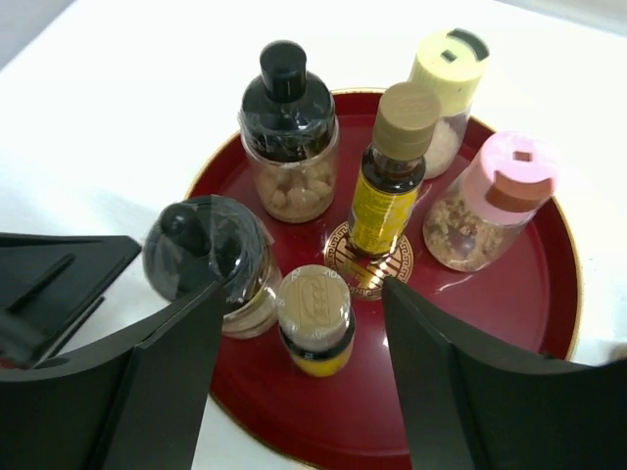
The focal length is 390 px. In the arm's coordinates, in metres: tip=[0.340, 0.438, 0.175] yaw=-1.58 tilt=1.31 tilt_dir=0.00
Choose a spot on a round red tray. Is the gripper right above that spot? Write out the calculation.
Round red tray: at (338, 421)
Spot straight below the gripper: (302, 288)
Error right in the picture ~ 0.014 m
Error up in the picture ~ -0.048 m
Picture right, in the arm's axes = (cos(yaw), sin(yaw)) = (cos(-1.58), sin(-1.58)) = (-0.009, -1.000)
Picture up, in the arm's axes = (-sin(yaw), cos(yaw)) = (1.000, -0.009)
Move = error right * picture right + error up * picture up = 0.014 * (-0.009, -1.000) + (-0.048) * (1.000, -0.009) = (-0.048, -0.014) m
Goal = tip + move = (0.340, 0.438) + (-0.048, -0.014) = (0.292, 0.424) m
Distance to move = sqrt((-0.048)**2 + (-0.014)**2) = 0.050 m
Lined up (within 0.02 m)? 0.050 >= 0.02, so no
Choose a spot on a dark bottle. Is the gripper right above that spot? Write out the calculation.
Dark bottle: at (390, 176)
Spot straight below the gripper: (302, 288)
Error right in the picture ~ 0.045 m
Error up in the picture ~ 0.071 m
Picture right, in the arm's axes = (cos(yaw), sin(yaw)) = (cos(-1.58), sin(-1.58)) = (-0.009, -1.000)
Picture up, in the arm's axes = (-sin(yaw), cos(yaw)) = (1.000, -0.009)
Move = error right * picture right + error up * picture up = 0.045 * (-0.009, -1.000) + 0.071 * (1.000, -0.009) = (0.071, -0.046) m
Goal = tip + move = (0.340, 0.438) + (0.071, -0.046) = (0.411, 0.392) m
Distance to move = sqrt(0.071**2 + (-0.046)**2) = 0.085 m
Lined up (within 0.02 m)? 0.085 >= 0.02, so no
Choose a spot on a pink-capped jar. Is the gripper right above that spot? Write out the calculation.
Pink-capped jar: at (477, 217)
Spot straight below the gripper: (302, 288)
Error right in the picture ~ 0.102 m
Error up in the picture ~ 0.064 m
Picture right, in the arm's axes = (cos(yaw), sin(yaw)) = (cos(-1.58), sin(-1.58)) = (-0.009, -1.000)
Picture up, in the arm's axes = (-sin(yaw), cos(yaw)) = (1.000, -0.009)
Move = error right * picture right + error up * picture up = 0.102 * (-0.009, -1.000) + 0.064 * (1.000, -0.009) = (0.063, -0.103) m
Goal = tip + move = (0.340, 0.438) + (0.063, -0.103) = (0.403, 0.335) m
Distance to move = sqrt(0.063**2 + (-0.103)**2) = 0.121 m
Lined up (within 0.02 m)? 0.121 >= 0.02, so no
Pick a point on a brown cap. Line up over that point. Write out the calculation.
Brown cap: at (408, 115)
Spot straight below the gripper: (302, 288)
Error right in the picture ~ 0.048 m
Error up in the picture ~ 0.075 m
Picture right, in the arm's axes = (cos(yaw), sin(yaw)) = (cos(-1.58), sin(-1.58)) = (-0.009, -1.000)
Picture up, in the arm's axes = (-sin(yaw), cos(yaw)) = (1.000, -0.009)
Move = error right * picture right + error up * picture up = 0.048 * (-0.009, -1.000) + 0.075 * (1.000, -0.009) = (0.075, -0.049) m
Goal = tip + move = (0.340, 0.438) + (0.075, -0.049) = (0.415, 0.389) m
Distance to move = sqrt(0.075**2 + (-0.049)**2) = 0.090 m
Lined up before the move (within 0.02 m)? 0.090 >= 0.02, so no
